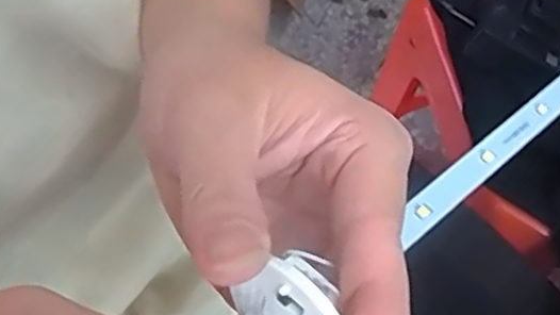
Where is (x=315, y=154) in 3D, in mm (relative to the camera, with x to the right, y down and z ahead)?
(10, -1, 191)

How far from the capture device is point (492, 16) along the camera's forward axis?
507 mm

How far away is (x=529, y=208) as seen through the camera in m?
0.53

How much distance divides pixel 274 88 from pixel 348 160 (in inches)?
1.21

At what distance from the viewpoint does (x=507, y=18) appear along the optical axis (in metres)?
0.51

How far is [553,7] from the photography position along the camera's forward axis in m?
0.50

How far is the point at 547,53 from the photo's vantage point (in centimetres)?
49.6

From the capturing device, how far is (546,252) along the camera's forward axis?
1.827 feet

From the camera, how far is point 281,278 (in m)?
0.15

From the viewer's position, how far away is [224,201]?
0.16 meters

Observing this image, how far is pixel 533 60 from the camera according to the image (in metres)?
0.50

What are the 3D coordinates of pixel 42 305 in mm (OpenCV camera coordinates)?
(-56, 36, 170)

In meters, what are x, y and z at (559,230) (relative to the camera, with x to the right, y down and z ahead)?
(0.222, 0.058, 0.534)
